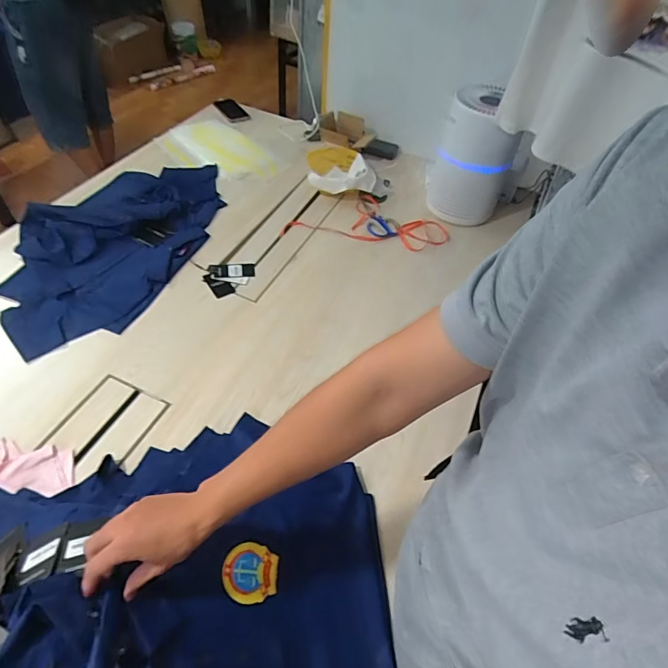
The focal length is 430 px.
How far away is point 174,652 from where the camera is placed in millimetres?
483

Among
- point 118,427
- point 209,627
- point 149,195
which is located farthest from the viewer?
point 149,195

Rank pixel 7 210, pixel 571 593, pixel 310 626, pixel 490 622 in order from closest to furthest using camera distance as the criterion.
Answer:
1. pixel 571 593
2. pixel 490 622
3. pixel 310 626
4. pixel 7 210

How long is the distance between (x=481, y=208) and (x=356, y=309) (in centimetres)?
52.9

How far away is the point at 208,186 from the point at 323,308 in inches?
22.78

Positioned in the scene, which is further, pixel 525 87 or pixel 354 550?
pixel 525 87

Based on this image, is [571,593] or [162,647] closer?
[571,593]

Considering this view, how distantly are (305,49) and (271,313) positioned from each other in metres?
1.005

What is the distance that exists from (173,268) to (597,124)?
37.79 inches

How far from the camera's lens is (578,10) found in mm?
765

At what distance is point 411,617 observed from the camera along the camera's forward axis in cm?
49.0

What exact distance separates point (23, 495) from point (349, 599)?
20.74 inches

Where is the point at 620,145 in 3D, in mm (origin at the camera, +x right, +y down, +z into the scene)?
(177, -117, 268)

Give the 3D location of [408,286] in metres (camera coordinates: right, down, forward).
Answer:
(0.183, -0.116, 1.064)

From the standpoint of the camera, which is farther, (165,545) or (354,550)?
(354,550)

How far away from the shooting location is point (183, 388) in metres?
0.837

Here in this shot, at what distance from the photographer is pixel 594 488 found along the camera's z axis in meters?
0.242

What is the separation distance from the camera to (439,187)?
1259mm

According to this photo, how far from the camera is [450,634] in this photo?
38.6 cm

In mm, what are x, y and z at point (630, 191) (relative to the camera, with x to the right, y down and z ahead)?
(171, -82, 250)

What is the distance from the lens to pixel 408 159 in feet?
4.527

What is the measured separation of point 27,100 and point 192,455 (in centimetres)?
204.0

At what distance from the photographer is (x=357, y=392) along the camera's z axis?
1.376ft
